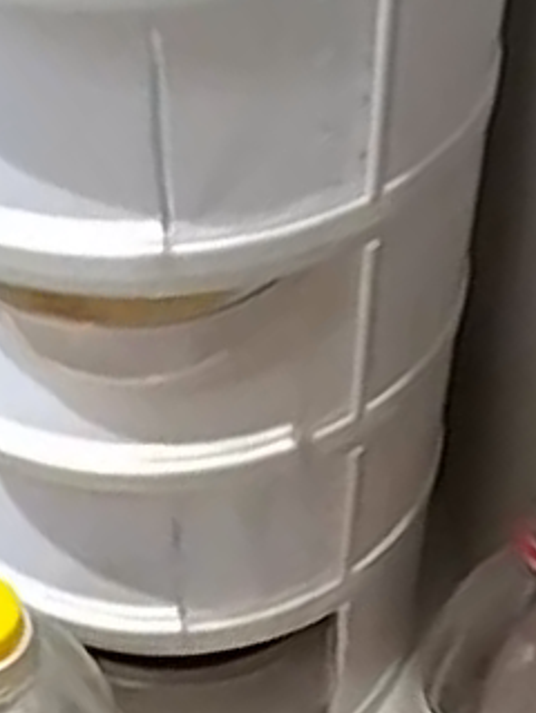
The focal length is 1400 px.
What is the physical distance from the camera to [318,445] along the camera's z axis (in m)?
0.491

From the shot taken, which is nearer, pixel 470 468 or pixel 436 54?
pixel 436 54

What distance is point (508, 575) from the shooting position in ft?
1.705

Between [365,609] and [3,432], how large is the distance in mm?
252

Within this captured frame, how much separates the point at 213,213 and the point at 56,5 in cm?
8.8

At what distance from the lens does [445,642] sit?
1.776ft

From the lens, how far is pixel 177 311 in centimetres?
42.4

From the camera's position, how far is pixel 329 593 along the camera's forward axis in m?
0.561

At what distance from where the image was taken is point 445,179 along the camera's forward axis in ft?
1.474

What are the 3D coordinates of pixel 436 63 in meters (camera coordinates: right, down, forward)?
(0.049, -0.086, 0.413)

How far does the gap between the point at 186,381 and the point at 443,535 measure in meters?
0.217

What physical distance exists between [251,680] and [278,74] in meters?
0.308

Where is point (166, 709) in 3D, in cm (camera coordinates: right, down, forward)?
(-4.7, 16.1, 63.5)

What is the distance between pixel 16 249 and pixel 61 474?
0.107m

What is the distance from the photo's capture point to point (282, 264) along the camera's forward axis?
42.1 cm

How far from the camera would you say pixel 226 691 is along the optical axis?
0.633 metres

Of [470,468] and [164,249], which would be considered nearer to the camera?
[164,249]

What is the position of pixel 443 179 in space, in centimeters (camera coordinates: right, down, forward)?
(5.5, -5.6, 44.9)

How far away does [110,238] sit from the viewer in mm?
410

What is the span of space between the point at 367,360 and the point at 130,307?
94mm
